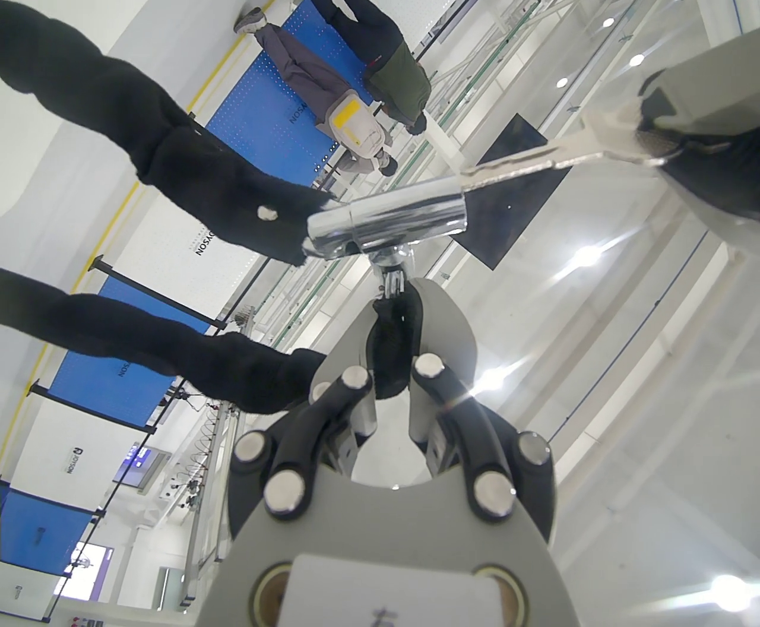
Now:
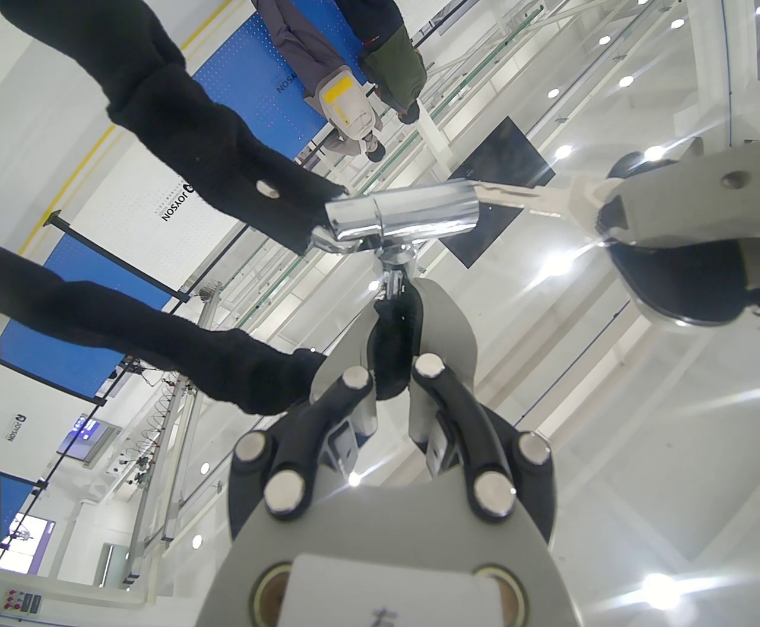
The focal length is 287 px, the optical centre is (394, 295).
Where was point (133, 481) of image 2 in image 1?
[184, 504]
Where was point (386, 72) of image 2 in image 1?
[391, 89]
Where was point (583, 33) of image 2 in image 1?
[585, 19]
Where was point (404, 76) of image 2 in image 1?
[408, 90]
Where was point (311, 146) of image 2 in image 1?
[327, 168]
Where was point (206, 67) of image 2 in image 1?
[223, 109]
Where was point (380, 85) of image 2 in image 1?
[387, 102]
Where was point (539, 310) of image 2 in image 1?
[573, 304]
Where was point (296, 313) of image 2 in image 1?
[326, 330]
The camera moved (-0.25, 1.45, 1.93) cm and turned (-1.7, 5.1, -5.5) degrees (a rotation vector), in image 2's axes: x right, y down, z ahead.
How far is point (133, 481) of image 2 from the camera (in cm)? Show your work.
Match in image 1: (184, 504)
Lens distortion: too large to triangulate
Estimated depth ≈ 502.3 cm
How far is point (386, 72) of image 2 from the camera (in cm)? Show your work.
Match in image 1: (391, 89)
Lens distortion: small
With the camera's turn undone = (391, 89) rotated by (1.7, -5.1, 5.5) degrees = (386, 75)
Disparity in y = 75 - 72 = 3 px, too small to triangulate
Estimated depth ≈ 203.8 cm
